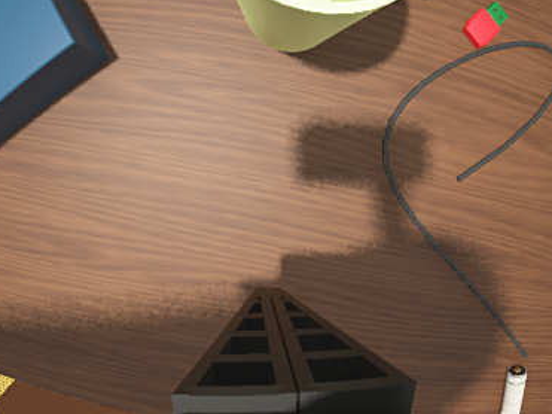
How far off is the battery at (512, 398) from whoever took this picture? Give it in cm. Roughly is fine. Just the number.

24

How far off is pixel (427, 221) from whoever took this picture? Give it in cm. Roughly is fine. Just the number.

23

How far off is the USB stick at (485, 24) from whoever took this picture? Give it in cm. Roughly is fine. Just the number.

21

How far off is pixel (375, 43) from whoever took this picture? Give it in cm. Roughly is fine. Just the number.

21

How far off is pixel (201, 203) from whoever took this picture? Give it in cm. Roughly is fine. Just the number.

22

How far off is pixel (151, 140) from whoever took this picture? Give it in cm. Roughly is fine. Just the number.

21

